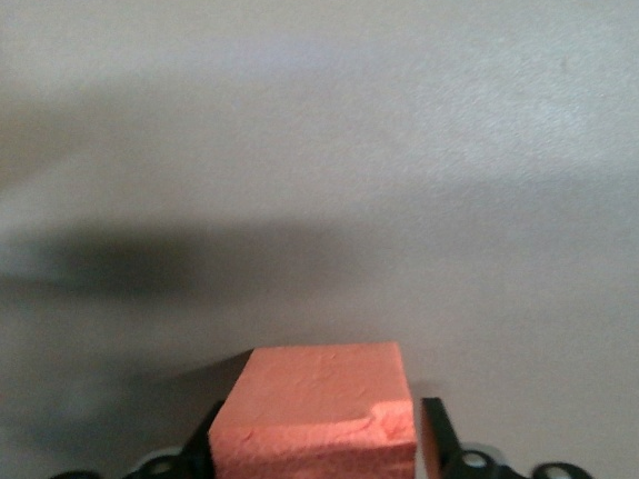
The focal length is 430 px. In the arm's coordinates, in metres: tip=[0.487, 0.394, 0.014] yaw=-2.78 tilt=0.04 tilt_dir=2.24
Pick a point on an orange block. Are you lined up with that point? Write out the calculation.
Orange block: pixel (317, 432)
Where the gripper would land: (329, 412)
Offset right in the image ≈ -0.001 m
Offset up in the image ≈ 0.018 m (as if seen from straight overhead; perspective puts the point's pixel below the landing spot)
Image right, in the arm's axes = (cos(yaw), sin(yaw)) = (cos(-2.78), sin(-2.78)) = (-0.935, -0.354)
Image up, in the arm's axes = (-sin(yaw), cos(yaw)) = (0.354, -0.935)
Move = offset right * image right + offset up * image up = -0.001 * (-0.935, -0.354) + 0.018 * (0.354, -0.935) = (0.007, -0.016) m
Target = tip + move = (0.487, 0.394) + (0.007, -0.016) = (0.494, 0.378) m
Distance to move = sqrt(0.007^2 + (-0.016)^2) = 0.017 m
Lined up (within 0.02 m)? 0.017 < 0.02, so yes
